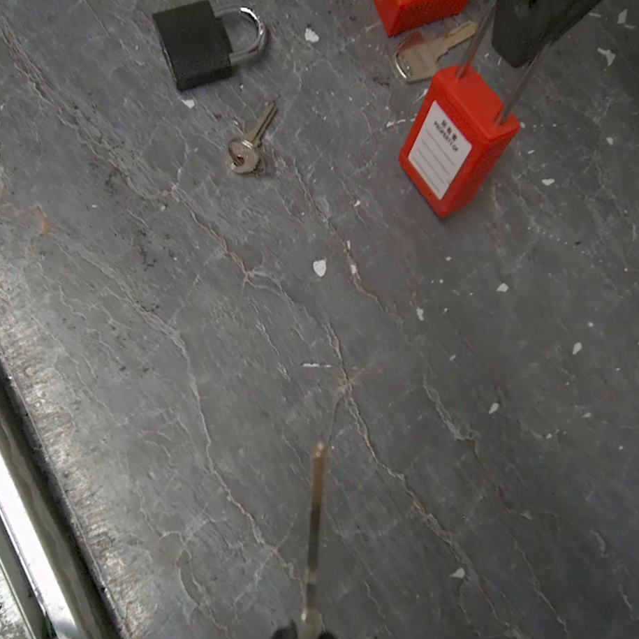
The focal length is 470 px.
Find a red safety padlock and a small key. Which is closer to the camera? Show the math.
Red safety padlock: at (465, 127), depth ≈ 19.7 cm
Small key: at (246, 156), depth ≈ 23.0 cm
Compare the depths: 19.7 < 23.0
Closer to the camera: red safety padlock
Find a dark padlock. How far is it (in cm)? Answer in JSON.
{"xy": [195, 40], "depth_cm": 22.1}
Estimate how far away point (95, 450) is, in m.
0.215
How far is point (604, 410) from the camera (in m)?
0.251
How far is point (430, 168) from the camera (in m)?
0.224
